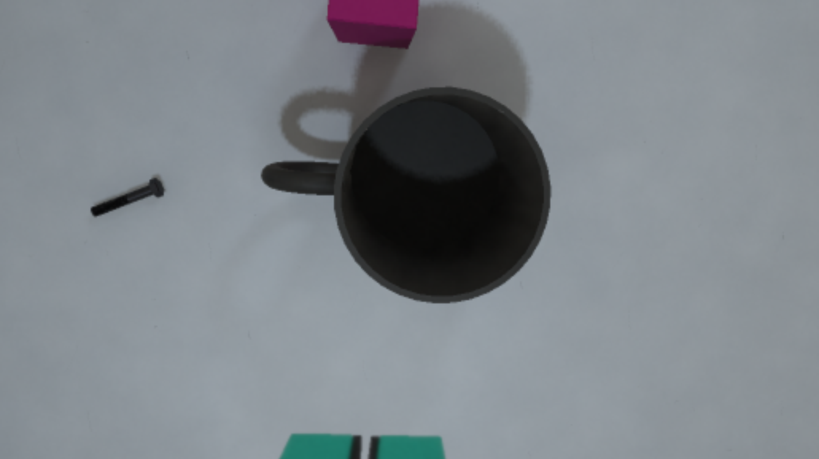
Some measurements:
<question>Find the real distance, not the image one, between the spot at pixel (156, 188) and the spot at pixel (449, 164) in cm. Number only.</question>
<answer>16.0</answer>
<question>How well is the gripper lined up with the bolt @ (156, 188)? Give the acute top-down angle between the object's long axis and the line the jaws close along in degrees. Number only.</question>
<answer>23</answer>
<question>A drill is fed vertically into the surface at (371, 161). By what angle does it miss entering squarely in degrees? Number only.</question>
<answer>0</answer>
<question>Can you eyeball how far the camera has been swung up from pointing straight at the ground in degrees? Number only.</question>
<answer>10</answer>
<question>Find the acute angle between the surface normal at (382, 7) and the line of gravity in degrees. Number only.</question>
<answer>0</answer>
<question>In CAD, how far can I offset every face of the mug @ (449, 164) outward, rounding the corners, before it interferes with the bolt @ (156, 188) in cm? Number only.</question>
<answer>7.5</answer>
